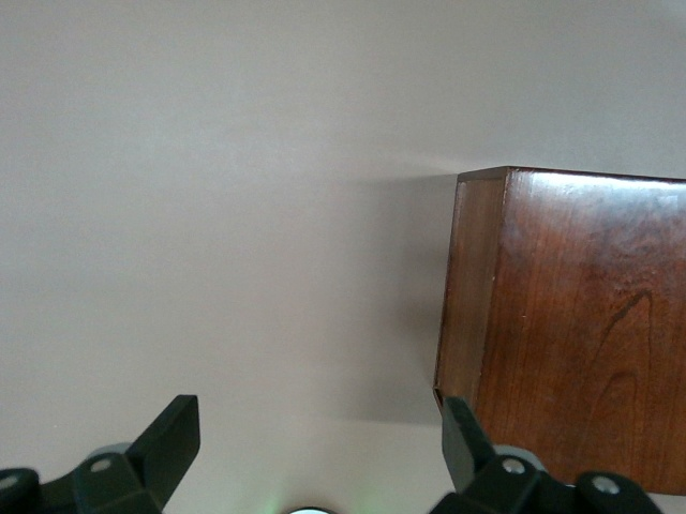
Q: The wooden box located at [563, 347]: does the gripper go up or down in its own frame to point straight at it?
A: down
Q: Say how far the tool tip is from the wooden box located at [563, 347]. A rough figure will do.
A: approximately 36 cm
